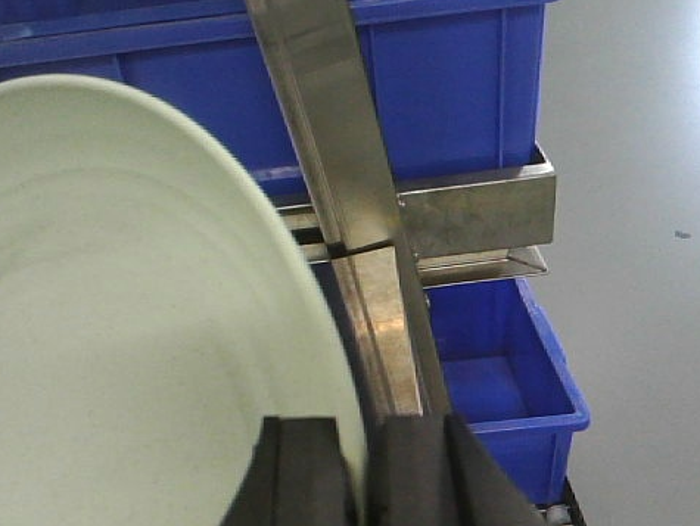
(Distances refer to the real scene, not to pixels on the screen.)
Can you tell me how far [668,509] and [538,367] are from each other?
0.36 meters

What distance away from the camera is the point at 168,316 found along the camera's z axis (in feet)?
0.51

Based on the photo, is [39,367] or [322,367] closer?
[322,367]

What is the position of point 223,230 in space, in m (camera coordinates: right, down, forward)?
(-0.025, -0.006, 0.144)

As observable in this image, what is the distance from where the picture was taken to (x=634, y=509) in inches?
46.58

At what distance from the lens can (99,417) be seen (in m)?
0.16

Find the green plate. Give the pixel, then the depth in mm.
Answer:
(86,382), 163 mm

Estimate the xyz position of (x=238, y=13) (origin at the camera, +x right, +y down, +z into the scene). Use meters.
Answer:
(-0.080, -0.179, 0.528)

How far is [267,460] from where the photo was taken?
0.333 ft

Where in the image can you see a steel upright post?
(336, 176)

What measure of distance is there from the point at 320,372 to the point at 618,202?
1.78 meters

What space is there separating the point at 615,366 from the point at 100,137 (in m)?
1.38

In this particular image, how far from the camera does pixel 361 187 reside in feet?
1.75

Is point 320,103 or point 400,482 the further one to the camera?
point 320,103

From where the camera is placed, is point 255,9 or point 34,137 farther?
point 255,9

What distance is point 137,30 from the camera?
52.2 centimetres

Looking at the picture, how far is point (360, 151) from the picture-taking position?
0.52 metres

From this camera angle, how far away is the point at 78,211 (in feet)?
0.53

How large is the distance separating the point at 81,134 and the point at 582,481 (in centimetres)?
122.2
